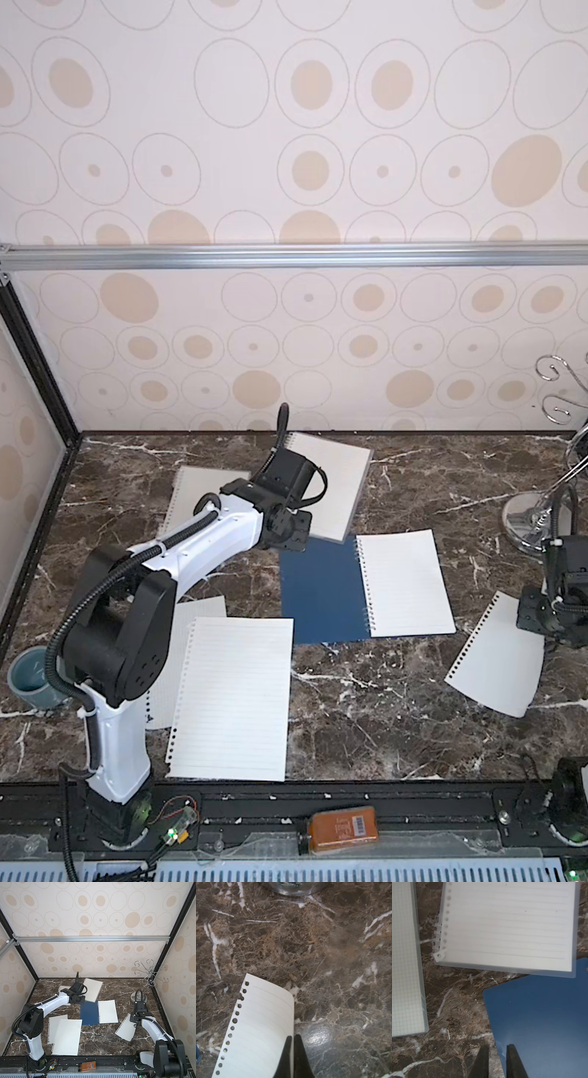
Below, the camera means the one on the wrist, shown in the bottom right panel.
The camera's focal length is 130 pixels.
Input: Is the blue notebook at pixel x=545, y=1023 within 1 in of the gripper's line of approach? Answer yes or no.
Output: no
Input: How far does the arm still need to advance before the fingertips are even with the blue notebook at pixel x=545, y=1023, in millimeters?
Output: 71
